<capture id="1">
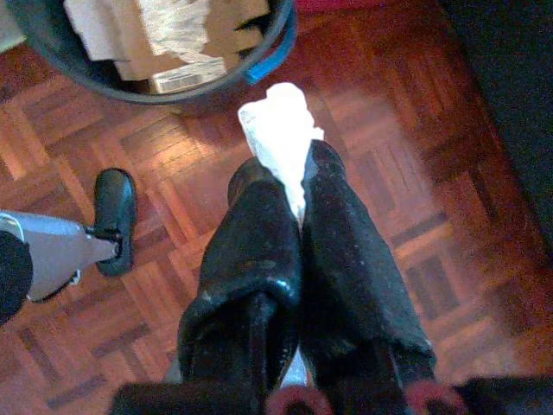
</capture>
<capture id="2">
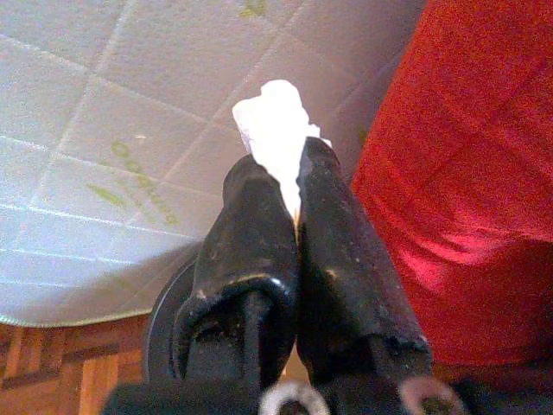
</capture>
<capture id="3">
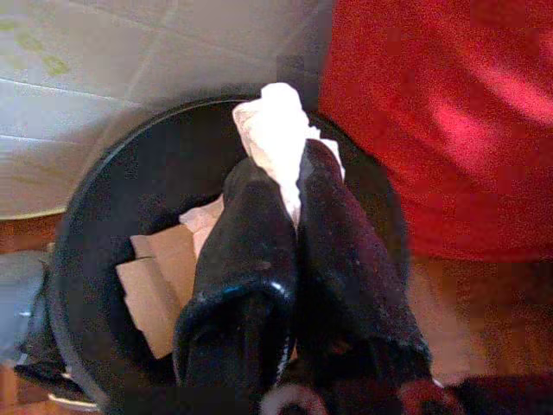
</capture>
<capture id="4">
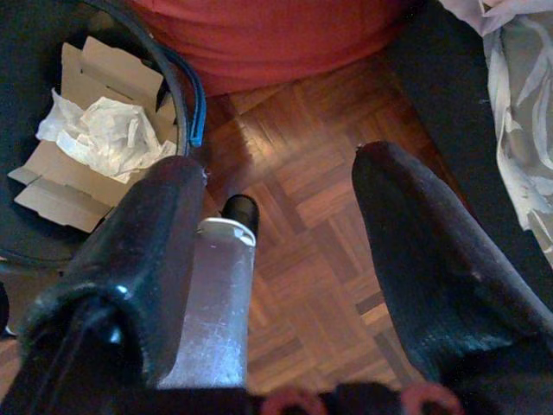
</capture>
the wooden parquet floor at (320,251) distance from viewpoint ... 643 mm.
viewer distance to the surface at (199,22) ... 391 mm.
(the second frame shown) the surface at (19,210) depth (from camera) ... 405 mm.
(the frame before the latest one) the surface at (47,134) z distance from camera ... 376 mm.
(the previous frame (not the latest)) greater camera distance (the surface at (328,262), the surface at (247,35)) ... The surface at (247,35).
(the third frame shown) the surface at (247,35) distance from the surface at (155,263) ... 275 mm.
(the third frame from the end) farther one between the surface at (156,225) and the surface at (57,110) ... The surface at (156,225).
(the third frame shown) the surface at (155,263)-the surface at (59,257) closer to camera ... The surface at (59,257).
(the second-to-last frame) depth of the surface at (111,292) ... 374 mm.
